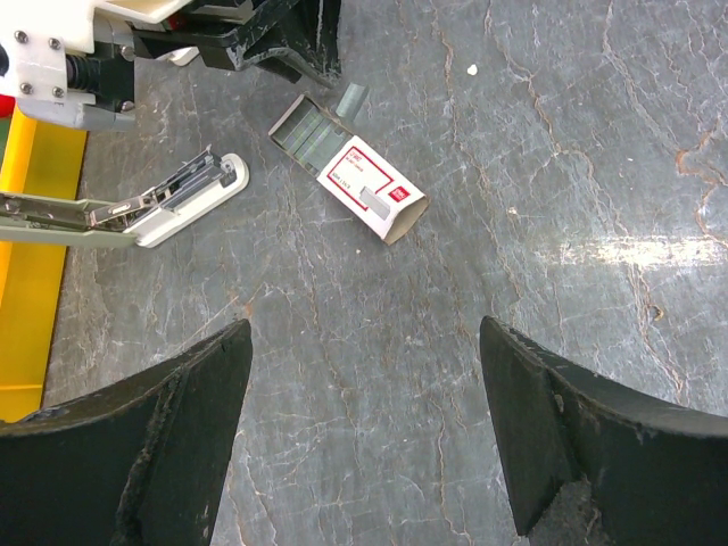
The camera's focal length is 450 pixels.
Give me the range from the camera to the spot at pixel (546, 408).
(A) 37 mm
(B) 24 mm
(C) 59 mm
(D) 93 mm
D
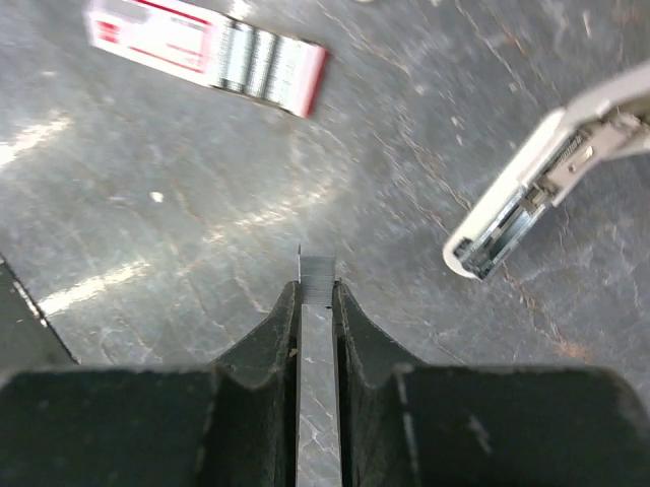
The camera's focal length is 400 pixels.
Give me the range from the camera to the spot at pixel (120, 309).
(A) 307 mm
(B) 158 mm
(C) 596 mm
A
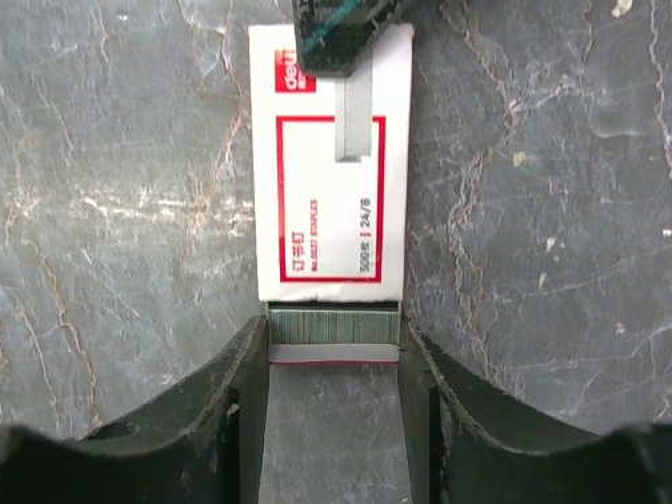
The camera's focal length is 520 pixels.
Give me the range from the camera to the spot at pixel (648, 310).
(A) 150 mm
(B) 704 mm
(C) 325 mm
A
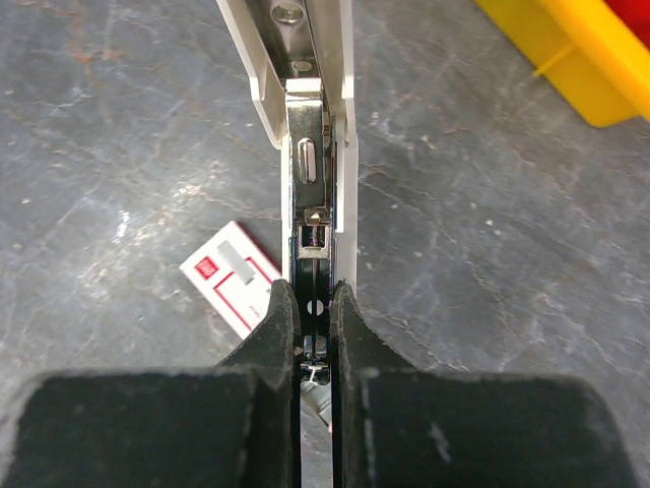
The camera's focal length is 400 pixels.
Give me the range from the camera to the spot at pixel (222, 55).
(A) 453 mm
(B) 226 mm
B
